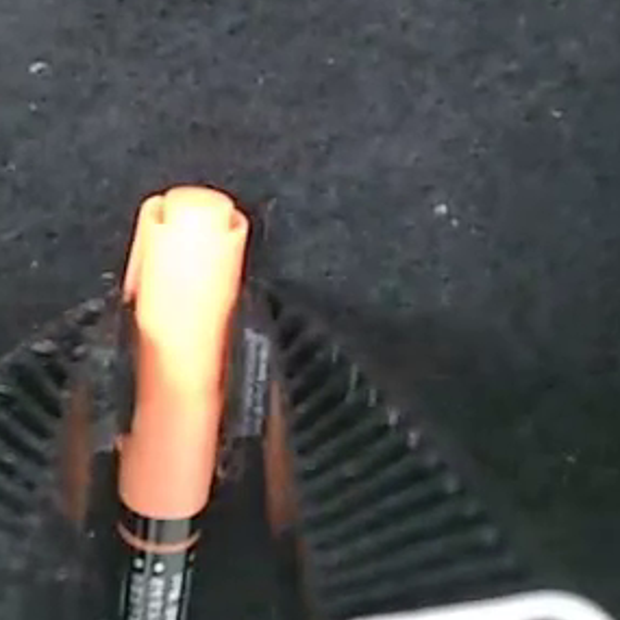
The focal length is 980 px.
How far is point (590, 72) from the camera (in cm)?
11.2
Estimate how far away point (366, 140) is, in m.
0.114
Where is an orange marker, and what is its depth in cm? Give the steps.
Location: (190, 229)
Edge pixels: (120, 452), (213, 464)
Size in the image = √((213 - 120)² + (464 - 452)²) = 94 px
True size ≈ 1.2 cm
Distance = focal length × true size / size in the image = 980 × 1.2 / 94 = 12.5 cm
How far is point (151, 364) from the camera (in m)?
0.121
